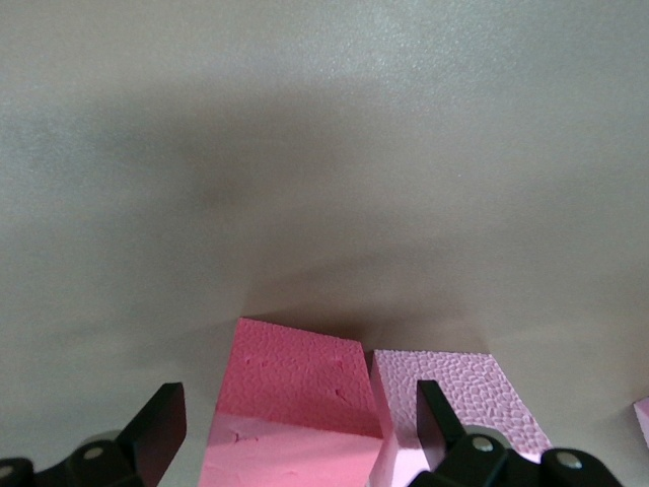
(1) Fingertips: closer than 6.5 cm to the pink block at pixel (296,421)?
Solution: yes
